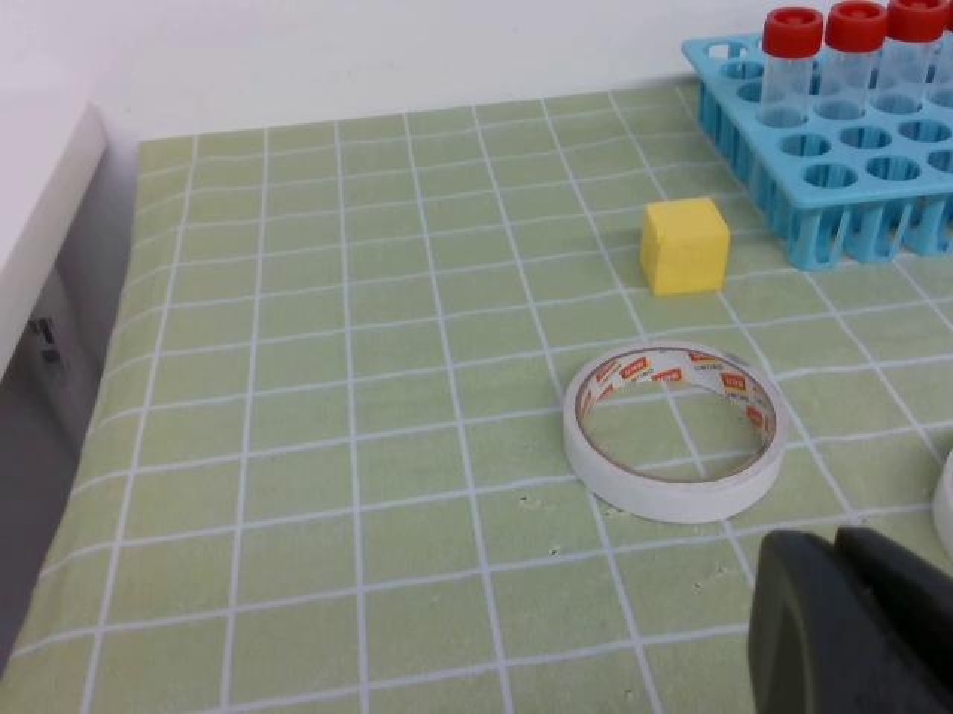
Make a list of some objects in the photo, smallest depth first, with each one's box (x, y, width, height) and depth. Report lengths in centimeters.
white tape roll: [563, 342, 226, 182]; 36.7 cm
blue test tube rack: [682, 34, 271, 237]; 45.6 cm
yellow cube: [640, 198, 90, 97]; 46.4 cm
red capped test tube: [758, 7, 65, 121]; 47.6 cm
red capped test tube: [815, 1, 72, 119]; 47.6 cm
red capped test tube: [871, 0, 79, 115]; 47.6 cm

